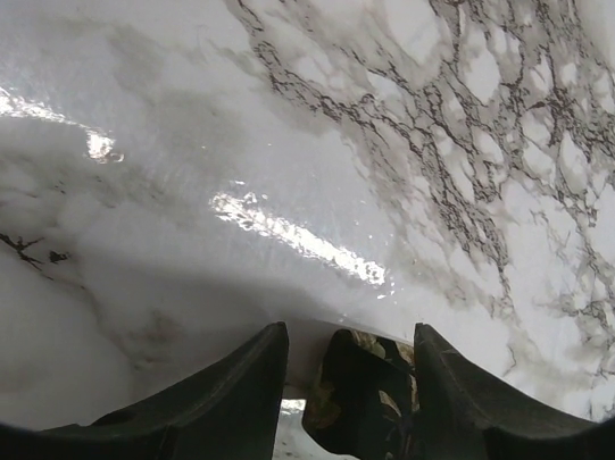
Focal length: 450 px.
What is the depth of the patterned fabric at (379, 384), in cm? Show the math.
Actual size ≈ 4.5 cm
Edges: (361, 459), (390, 340)
Size in pixels = √((390 − 361)² + (459 − 340)²) = 122 px
Distance from the camera = focal length × actual size / size in pixels = 450 × 4.5 / 122 = 16.6 cm
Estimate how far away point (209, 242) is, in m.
0.14
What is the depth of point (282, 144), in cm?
14.5
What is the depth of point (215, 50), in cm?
12.7
